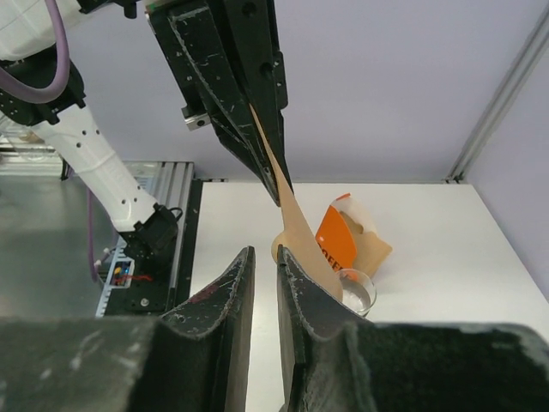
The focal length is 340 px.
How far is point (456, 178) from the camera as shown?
938 millimetres

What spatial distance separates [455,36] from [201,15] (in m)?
0.695

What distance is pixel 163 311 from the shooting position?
593 mm

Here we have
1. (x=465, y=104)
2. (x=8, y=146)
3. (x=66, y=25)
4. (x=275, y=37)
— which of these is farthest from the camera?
(x=8, y=146)

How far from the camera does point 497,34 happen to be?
2.220ft

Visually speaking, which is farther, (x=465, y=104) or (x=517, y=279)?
(x=465, y=104)

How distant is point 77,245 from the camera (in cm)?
67.5

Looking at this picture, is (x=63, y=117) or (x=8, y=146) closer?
(x=63, y=117)

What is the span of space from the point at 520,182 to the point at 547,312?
27.6cm

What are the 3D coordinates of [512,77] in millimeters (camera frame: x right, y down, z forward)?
(524, -288, 730)

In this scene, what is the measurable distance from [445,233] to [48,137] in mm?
781

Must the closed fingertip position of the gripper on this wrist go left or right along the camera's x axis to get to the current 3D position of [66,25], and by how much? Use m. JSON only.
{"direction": "left", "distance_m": 0.189}

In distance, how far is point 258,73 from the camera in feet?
0.630

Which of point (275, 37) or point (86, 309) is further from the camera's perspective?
point (86, 309)

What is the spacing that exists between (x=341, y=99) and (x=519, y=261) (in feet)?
1.737

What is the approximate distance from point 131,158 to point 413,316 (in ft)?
2.419

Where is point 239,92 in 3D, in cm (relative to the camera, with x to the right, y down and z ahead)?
(-2.0, -6.8, 19.6)

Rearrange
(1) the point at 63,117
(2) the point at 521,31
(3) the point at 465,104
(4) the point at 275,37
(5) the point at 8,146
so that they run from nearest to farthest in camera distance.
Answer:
(4) the point at 275,37 → (1) the point at 63,117 → (2) the point at 521,31 → (3) the point at 465,104 → (5) the point at 8,146

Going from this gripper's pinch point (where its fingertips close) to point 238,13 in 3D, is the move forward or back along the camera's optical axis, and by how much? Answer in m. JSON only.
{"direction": "forward", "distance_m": 0.022}

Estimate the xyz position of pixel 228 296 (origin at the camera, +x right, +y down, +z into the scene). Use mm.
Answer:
(-12, 23, 89)

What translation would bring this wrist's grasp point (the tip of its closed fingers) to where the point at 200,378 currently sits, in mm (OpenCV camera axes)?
(-7, 5, -99)

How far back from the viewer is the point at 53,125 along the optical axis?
427mm

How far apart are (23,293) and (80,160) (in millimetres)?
314

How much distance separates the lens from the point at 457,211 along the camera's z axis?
0.820 metres

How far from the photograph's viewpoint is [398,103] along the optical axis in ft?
2.557

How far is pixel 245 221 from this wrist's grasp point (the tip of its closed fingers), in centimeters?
60.4

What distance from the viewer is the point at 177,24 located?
16.7 cm
